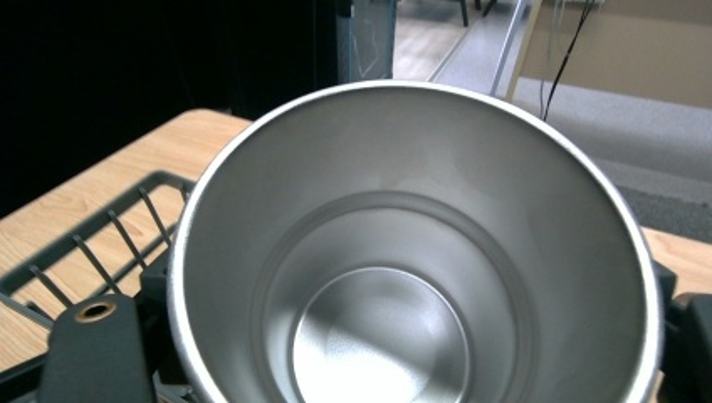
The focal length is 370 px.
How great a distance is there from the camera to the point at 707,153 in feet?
5.105

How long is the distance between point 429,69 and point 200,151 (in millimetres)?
2021

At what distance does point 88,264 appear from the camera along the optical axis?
0.287 meters

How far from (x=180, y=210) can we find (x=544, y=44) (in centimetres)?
130.3

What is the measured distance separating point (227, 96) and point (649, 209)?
1.593 m

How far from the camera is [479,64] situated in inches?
88.19

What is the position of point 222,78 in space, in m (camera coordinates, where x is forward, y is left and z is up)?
(1.308, 0.477, 0.443)

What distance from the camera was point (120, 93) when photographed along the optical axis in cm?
99.3

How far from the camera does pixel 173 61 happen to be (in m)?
1.105

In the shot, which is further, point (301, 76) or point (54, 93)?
point (301, 76)

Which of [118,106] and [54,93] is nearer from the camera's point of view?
[54,93]

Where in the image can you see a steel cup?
(410, 252)

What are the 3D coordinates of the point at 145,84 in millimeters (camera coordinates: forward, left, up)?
(1050, 608, 337)

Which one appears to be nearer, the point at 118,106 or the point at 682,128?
the point at 118,106

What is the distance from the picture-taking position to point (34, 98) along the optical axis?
2.721ft

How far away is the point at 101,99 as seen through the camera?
3.133 ft

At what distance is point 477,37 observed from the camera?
102.30 inches

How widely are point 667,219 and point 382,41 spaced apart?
4.363ft
